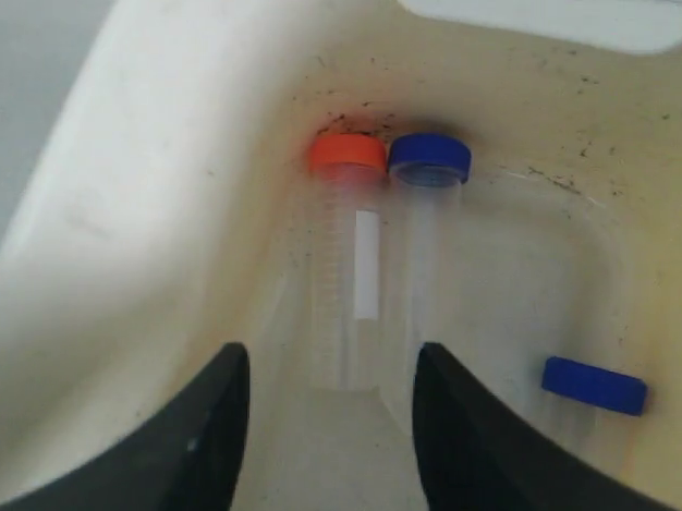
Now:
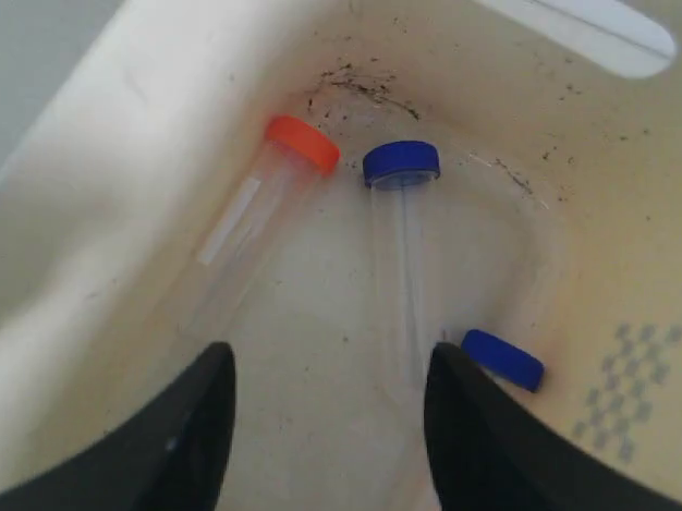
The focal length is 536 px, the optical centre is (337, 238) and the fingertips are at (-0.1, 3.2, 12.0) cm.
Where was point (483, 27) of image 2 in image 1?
[465, 43]
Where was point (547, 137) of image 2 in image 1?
[578, 134]
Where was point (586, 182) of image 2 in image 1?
[638, 170]
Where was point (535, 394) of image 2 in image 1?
[641, 418]
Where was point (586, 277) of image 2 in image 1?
[669, 275]
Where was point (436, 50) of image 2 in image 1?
[426, 78]
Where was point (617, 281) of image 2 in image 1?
out of view
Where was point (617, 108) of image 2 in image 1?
[645, 88]
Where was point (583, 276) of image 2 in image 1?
[665, 274]
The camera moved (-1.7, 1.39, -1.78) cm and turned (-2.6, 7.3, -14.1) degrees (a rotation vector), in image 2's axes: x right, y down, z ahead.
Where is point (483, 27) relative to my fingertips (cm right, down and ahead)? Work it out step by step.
Same point in image 1: (465, 43)
Lens distortion: small
With the camera's turn undone = (465, 43) rotated by (2.6, -7.3, 14.1) degrees = (442, 50)
Disparity in x = 442 − 483 = -41 px
Pixels from centre = 442 − 337 = 105 px
Depth = (focal length × move right − pixels from centre × move ahead) ÷ disparity = (536 × (-1.7) − 105 × (-1.78)) ÷ (-41) = (-911.2 − (-186.9)) ÷ (-41) = -724.3 ÷ (-41) = 17.7 cm
Right of the camera = (x − centre x) × depth ÷ focal length = (483 − 337) × 17.7 ÷ 536 = 4.8 cm
Down from the camera = (y − centre y) × depth ÷ focal length = (27 − 238) × 17.7 ÷ 536 = -7.0 cm
Offset = (right, down, depth) − fingertips = (4.8, -7.0, 17.7) − (-0.1, 3.2, 12.0) = (4.9, -10.2, 5.7) cm
Between the fingers? no
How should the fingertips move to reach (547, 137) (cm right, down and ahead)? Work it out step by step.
Same point in image 1: (578, 134)
Lens distortion: small
With the camera's turn undone = (578, 134) rotated by (2.6, -7.3, 14.1) degrees = (522, 166)
Disparity in y = 166 − 137 = 29 px
Pixels from centre = 166 − 238 = -72 px
Depth = (focal length × move down − pixels from centre × move ahead) ÷ disparity = (536 × 1.39 − (-72) × (-1.78)) ÷ 29 = (745.04 − 128.16) ÷ 29 = 616.88 ÷ 29 = 21.3 cm
Right of the camera = (x − centre x) × depth ÷ focal length = (547 − 337) × 21.3 ÷ 536 = 8.3 cm
Down from the camera = (y − centre y) × depth ÷ focal length = (137 − 238) × 21.3 ÷ 536 = -4.0 cm
Offset = (right, down, depth) − fingertips = (8.3, -4.0, 21.3) − (-0.1, 3.2, 12.0) = (8.4, -7.2, 9.3) cm
Between the fingers? no
